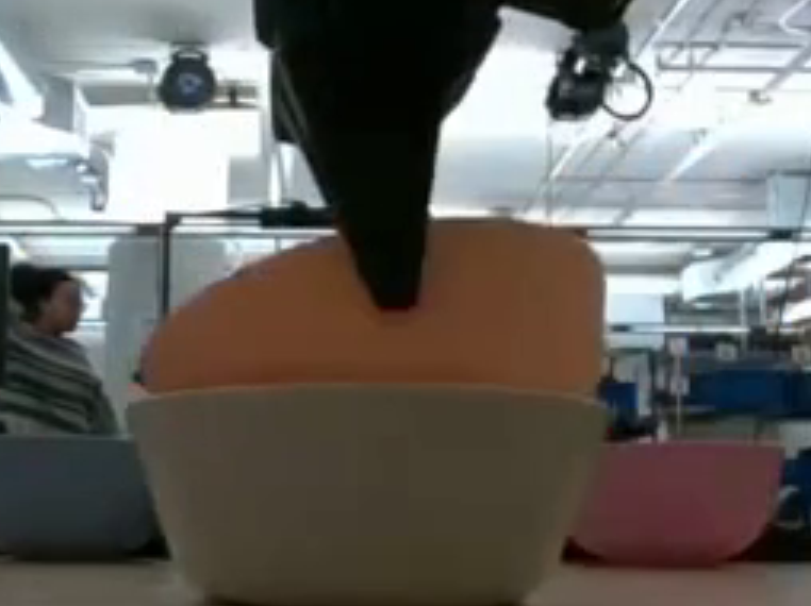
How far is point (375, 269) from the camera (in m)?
0.291
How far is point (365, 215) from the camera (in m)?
0.288
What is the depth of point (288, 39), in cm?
26.5
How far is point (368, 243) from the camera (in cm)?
29.0
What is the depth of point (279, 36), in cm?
26.7
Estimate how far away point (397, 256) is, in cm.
29.1
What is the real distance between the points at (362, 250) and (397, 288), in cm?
1.5
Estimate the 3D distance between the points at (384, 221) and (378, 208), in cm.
0.4
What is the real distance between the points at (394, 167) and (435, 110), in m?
0.019
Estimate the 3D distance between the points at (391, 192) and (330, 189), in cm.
1.8
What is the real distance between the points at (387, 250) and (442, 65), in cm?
5.1
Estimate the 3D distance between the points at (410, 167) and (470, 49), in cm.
3.4
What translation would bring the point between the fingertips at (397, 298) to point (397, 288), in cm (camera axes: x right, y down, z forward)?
-0.1, -0.2, -0.6
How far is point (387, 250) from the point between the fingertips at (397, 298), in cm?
1.6
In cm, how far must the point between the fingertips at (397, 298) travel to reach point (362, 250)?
1.9
